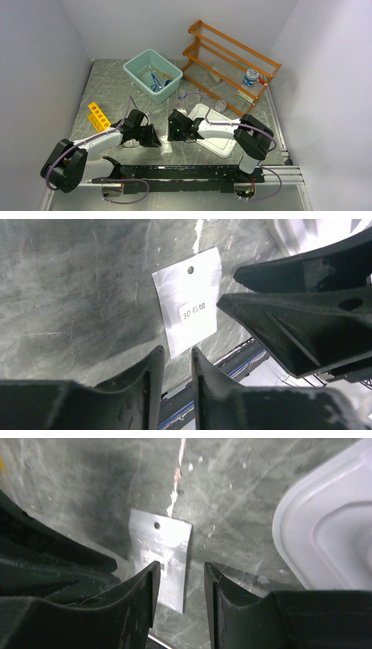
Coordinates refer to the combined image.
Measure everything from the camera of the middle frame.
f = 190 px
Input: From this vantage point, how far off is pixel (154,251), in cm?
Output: 11.6 cm.
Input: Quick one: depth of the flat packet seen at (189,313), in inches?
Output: 6.7 in.
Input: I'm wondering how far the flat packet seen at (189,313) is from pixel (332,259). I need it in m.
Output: 0.111 m.
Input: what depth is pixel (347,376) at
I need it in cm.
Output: 12.1 cm.
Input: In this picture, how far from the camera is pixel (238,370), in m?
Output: 0.333 m.
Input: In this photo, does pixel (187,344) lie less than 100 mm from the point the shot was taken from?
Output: No.
